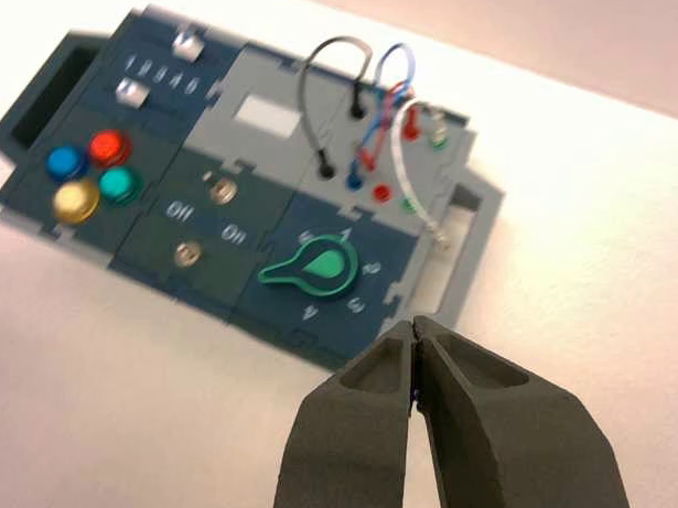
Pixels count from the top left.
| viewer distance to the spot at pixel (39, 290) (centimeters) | 43.4 |
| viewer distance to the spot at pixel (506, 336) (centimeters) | 39.3 |
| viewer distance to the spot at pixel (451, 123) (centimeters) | 36.2 |
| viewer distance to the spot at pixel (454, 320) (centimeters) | 31.8 |
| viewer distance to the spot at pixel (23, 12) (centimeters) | 52.6 |
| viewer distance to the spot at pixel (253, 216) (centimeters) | 35.5 |
